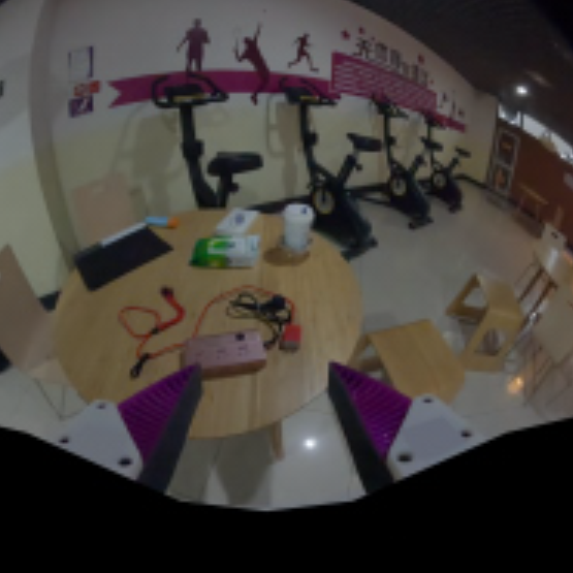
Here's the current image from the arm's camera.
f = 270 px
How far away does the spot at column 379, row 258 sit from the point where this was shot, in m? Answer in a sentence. The spot at column 379, row 258 has a depth from the camera of 2.356 m.
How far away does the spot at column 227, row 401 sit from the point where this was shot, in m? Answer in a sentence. The spot at column 227, row 401 has a depth from the camera of 0.471 m.
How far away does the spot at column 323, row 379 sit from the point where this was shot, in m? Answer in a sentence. The spot at column 323, row 379 has a depth from the camera of 0.527 m.
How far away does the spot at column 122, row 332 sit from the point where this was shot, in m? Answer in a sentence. The spot at column 122, row 332 has a depth from the camera of 0.551 m.
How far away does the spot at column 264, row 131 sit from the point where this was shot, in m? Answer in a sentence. The spot at column 264, row 131 has a depth from the camera of 2.224 m.
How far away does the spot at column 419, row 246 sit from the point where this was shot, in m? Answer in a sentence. The spot at column 419, row 246 has a depth from the camera of 2.601 m.
